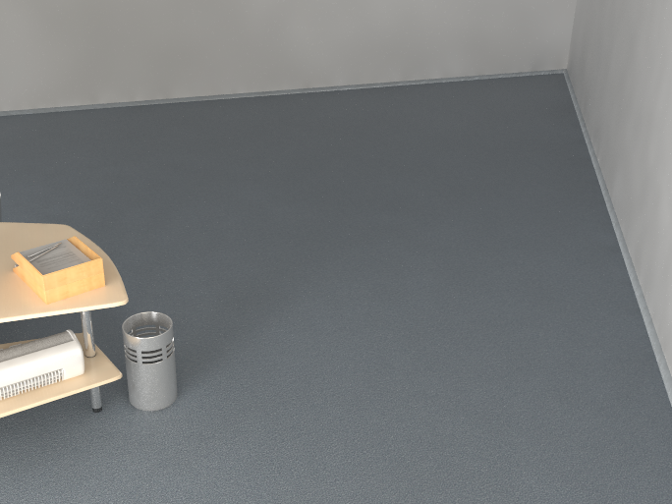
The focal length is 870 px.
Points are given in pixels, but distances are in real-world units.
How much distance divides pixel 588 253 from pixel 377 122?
2.56 metres

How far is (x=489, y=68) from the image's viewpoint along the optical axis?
8371 millimetres

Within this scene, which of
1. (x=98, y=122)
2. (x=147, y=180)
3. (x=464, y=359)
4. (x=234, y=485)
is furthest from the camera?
(x=98, y=122)

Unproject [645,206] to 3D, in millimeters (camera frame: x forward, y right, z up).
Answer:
(4775, 1687, 246)

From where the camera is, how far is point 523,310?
14.9ft

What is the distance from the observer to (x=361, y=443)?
11.7 ft

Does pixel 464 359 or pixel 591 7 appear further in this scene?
pixel 591 7

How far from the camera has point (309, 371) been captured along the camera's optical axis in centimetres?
399

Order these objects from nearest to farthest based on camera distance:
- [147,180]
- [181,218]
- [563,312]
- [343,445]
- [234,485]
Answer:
[234,485]
[343,445]
[563,312]
[181,218]
[147,180]

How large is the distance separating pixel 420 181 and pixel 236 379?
8.53ft

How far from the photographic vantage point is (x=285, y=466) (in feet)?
11.2

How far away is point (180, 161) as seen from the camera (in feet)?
20.6

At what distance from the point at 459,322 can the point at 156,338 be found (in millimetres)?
1603

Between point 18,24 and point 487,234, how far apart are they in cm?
412

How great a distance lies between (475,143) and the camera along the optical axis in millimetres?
6747

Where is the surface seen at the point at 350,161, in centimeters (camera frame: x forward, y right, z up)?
(635, 10, 66)

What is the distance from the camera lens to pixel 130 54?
284 inches

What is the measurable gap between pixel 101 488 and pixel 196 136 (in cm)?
392

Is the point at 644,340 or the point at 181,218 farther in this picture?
the point at 181,218

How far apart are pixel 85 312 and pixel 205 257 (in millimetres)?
1534

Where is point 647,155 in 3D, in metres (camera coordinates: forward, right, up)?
(4.84, 1.72, 0.53)

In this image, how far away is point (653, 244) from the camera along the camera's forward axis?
453 cm
